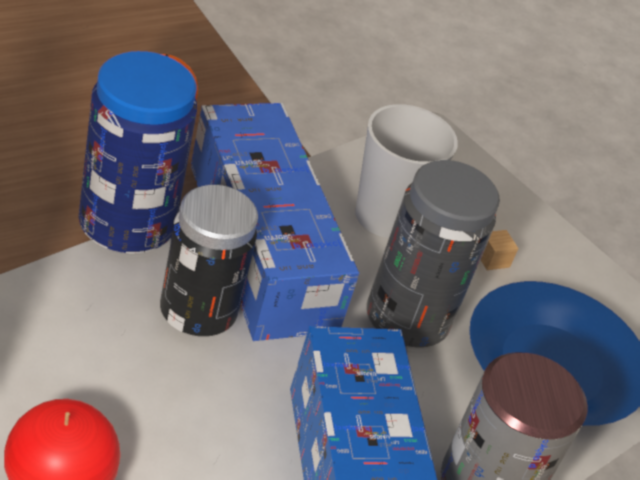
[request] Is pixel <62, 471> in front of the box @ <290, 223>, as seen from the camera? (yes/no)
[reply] Yes
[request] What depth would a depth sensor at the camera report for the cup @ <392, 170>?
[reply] 102.3 cm
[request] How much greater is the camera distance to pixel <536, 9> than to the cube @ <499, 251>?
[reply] 171.6 cm
